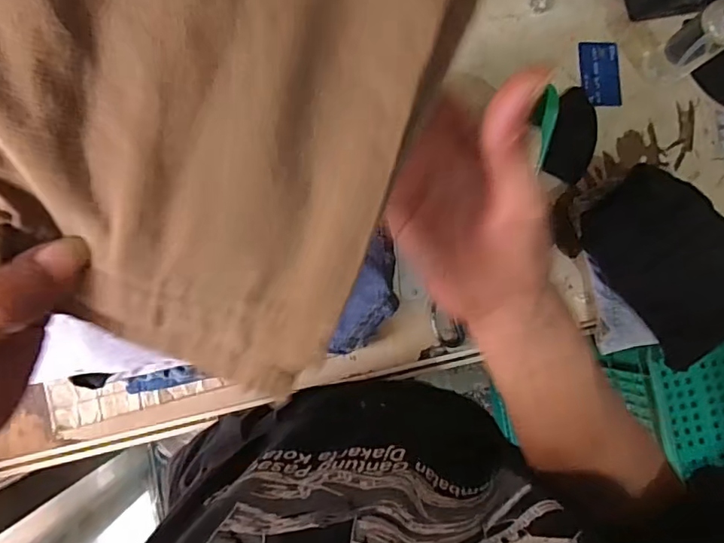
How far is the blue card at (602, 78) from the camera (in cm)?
70.0
